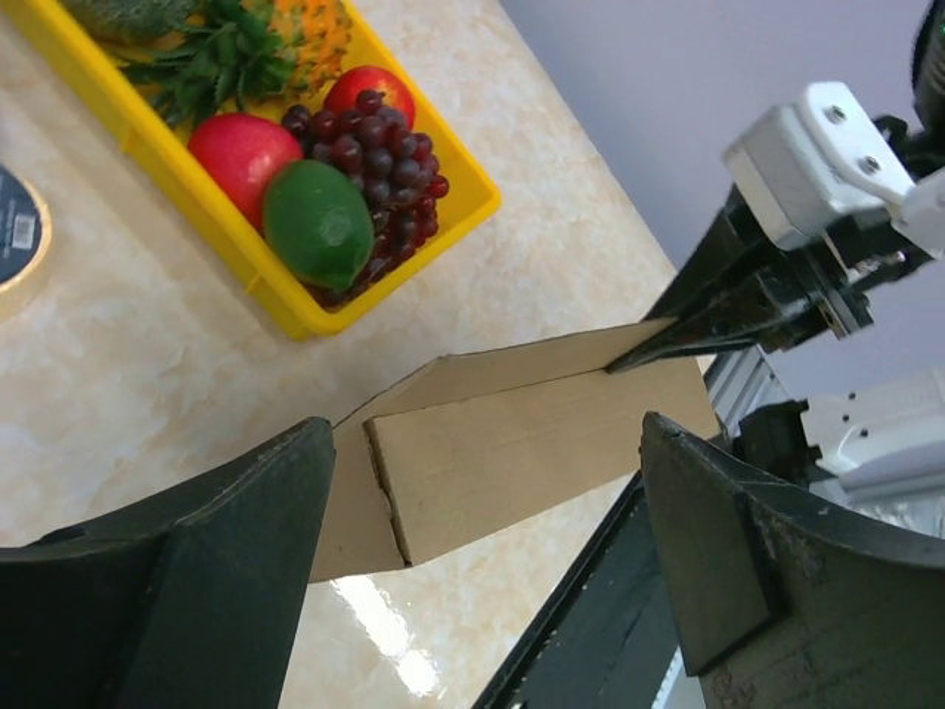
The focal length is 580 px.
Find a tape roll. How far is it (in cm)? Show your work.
Location: (24, 213)
Opposite edges: (25, 182), (25, 305)
Size in the image = 305 - 182 = 123 px
Real size: about 6.8 cm
Depth = focal length * real size / size in the image = 580 * 6.8 / 123 = 32.1 cm
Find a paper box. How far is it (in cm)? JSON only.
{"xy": [488, 439], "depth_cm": 26.0}
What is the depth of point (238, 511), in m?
0.10
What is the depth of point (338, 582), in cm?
38.0
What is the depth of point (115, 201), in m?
0.38
